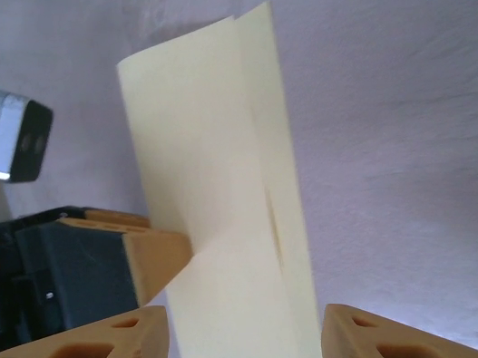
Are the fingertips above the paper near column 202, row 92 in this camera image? no
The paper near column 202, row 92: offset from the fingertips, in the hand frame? left by 0.9 inches, up by 1.4 inches and forward by 4.7 inches
